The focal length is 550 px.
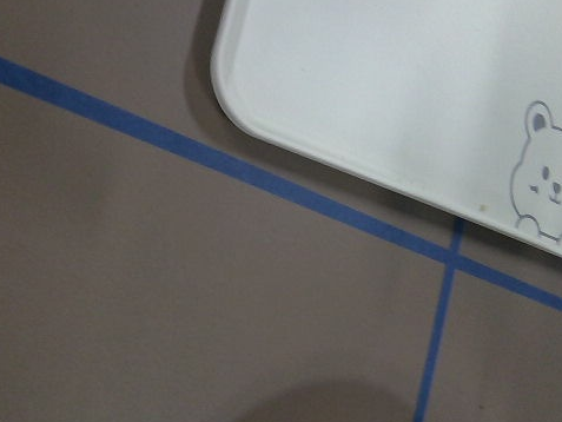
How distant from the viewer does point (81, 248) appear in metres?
0.229

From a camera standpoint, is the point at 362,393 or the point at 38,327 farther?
the point at 362,393

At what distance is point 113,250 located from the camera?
238 mm

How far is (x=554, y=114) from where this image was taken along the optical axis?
465mm

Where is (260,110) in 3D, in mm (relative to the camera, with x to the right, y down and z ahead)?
(-10, -52, 283)

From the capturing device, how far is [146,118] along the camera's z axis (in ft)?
0.810

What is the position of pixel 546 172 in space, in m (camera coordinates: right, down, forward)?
(0.216, -0.031, 0.458)

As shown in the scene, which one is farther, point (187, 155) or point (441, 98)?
point (441, 98)

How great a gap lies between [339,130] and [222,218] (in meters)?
0.093

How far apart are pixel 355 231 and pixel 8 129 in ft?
0.644

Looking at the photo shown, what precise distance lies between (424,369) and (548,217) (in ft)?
0.604

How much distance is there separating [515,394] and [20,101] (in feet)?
1.325

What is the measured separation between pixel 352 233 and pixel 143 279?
0.437 ft

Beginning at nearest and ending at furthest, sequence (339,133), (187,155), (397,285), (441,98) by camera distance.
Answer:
1. (187,155)
2. (339,133)
3. (397,285)
4. (441,98)

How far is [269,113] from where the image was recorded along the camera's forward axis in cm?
28.6

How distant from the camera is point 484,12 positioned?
1.335 ft

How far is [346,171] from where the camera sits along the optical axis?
31.6cm

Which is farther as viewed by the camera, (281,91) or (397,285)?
(397,285)

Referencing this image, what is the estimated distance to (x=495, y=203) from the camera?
0.413 metres

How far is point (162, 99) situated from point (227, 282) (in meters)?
0.094

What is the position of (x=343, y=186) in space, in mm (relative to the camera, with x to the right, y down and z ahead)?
(36, -14, 323)

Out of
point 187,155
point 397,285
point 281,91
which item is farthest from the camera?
point 397,285

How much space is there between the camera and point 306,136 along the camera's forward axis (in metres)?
0.301
